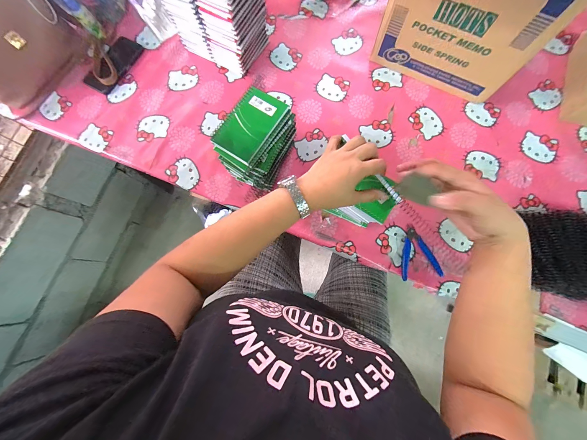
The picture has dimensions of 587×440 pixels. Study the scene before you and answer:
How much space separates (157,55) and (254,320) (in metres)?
0.75

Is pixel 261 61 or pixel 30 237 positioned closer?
pixel 261 61

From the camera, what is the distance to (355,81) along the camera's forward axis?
63.2 centimetres

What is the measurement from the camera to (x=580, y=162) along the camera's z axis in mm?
575

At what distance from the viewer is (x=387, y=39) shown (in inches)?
23.07

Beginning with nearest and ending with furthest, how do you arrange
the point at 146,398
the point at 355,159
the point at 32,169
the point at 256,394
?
1. the point at 146,398
2. the point at 256,394
3. the point at 355,159
4. the point at 32,169

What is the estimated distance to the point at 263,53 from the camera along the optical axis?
2.144 ft

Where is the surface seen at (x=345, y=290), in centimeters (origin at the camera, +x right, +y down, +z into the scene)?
(11.6, 15.8, 54.7)

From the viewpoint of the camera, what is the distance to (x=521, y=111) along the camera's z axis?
600mm

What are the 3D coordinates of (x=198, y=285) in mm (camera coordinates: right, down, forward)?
(-123, 86, 320)

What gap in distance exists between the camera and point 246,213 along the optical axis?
34.1 centimetres

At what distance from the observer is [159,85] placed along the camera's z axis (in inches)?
25.10

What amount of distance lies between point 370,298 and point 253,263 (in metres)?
0.27

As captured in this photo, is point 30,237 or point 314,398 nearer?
point 314,398

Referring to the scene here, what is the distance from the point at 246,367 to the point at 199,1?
665 millimetres

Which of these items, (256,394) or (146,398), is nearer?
(146,398)

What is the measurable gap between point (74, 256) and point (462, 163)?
135.0cm

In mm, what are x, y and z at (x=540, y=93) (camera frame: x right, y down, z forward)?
(611, -314, 610)

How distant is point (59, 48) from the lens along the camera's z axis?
633 millimetres

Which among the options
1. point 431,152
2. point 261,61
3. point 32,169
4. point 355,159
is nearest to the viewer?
point 355,159

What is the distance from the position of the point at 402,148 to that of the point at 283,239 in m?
0.36

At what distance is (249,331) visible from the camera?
0.25 meters

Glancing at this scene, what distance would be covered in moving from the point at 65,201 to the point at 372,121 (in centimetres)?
104.3
